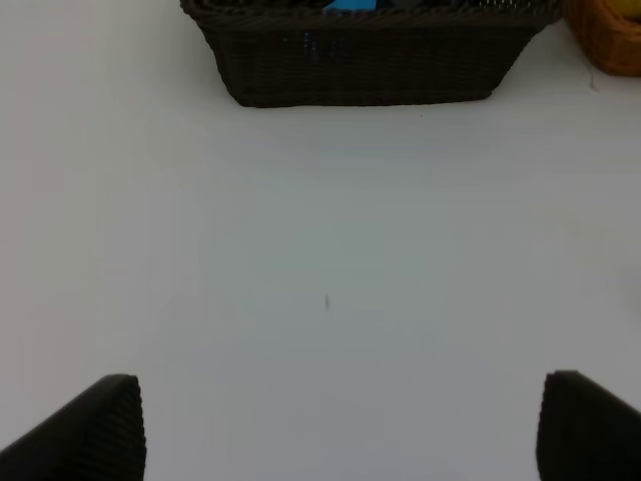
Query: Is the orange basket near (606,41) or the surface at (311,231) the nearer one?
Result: the surface at (311,231)
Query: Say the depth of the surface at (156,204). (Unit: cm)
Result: 46.7 cm
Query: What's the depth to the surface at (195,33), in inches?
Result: 23.2 in
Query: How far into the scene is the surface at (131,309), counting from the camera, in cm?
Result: 41.3 cm
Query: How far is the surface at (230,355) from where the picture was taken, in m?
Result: 0.398 m
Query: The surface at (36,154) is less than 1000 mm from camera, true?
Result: yes
